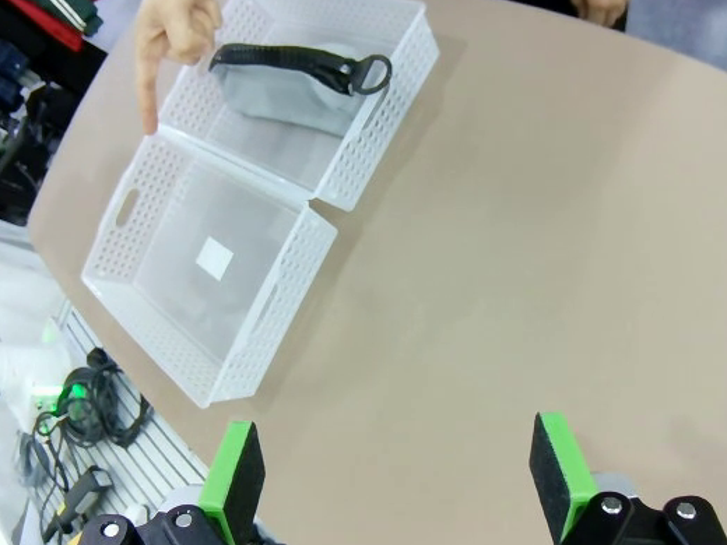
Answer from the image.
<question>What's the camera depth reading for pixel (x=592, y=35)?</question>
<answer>41.7 cm</answer>
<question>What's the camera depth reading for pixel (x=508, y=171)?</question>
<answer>43.2 cm</answer>
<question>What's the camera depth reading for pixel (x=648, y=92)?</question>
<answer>38.3 cm</answer>
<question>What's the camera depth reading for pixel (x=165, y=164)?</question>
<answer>60.5 cm</answer>
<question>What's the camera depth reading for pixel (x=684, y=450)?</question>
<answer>31.5 cm</answer>
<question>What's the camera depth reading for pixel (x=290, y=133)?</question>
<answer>56.0 cm</answer>
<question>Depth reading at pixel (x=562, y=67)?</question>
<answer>42.5 cm</answer>
